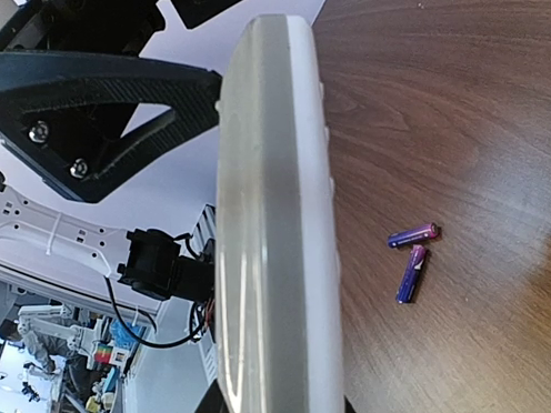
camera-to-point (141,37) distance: 165 mm
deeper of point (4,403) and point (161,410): point (4,403)
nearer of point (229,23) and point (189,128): point (189,128)
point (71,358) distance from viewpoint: 3032 mm
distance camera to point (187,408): 505 mm
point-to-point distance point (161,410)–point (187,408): 124 mm
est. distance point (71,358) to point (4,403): 855 mm
